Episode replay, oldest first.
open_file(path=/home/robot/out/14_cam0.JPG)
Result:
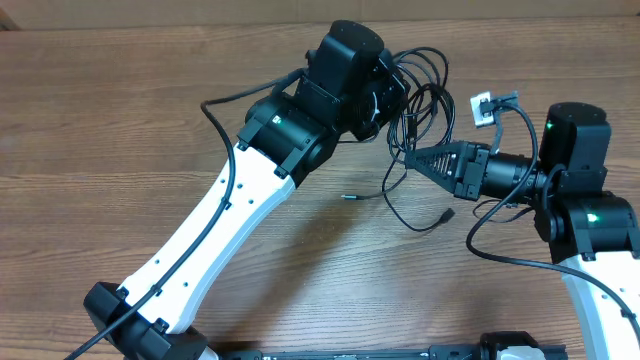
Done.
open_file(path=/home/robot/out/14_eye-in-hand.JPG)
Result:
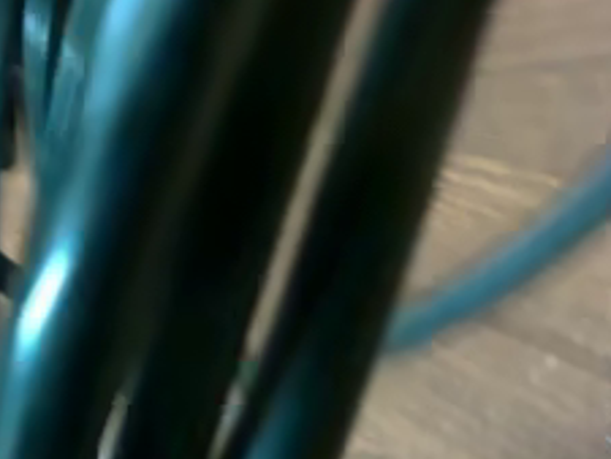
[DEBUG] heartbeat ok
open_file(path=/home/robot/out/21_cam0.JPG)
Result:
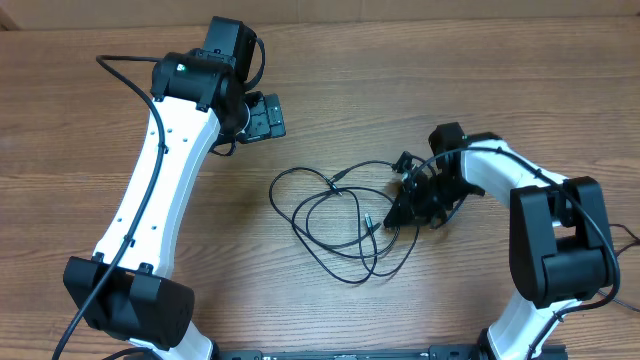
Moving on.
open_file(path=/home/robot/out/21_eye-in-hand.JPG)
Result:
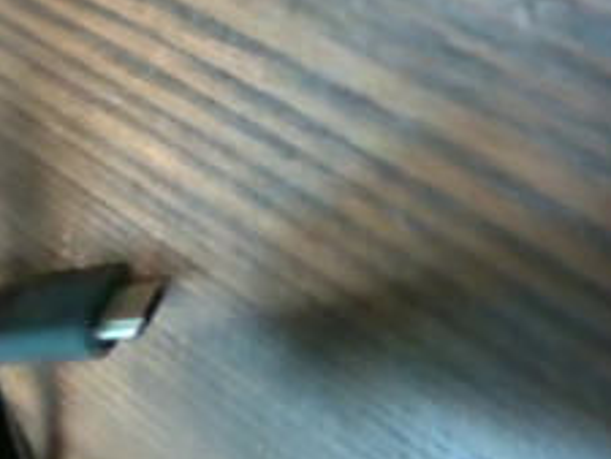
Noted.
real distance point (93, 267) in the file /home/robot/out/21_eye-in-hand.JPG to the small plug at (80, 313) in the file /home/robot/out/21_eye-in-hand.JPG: 0.007 metres
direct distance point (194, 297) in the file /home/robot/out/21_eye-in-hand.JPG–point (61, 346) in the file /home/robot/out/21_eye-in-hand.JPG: 0.023 metres
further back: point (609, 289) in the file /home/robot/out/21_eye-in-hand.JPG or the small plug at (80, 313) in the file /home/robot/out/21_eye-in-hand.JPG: The small plug at (80, 313) in the file /home/robot/out/21_eye-in-hand.JPG
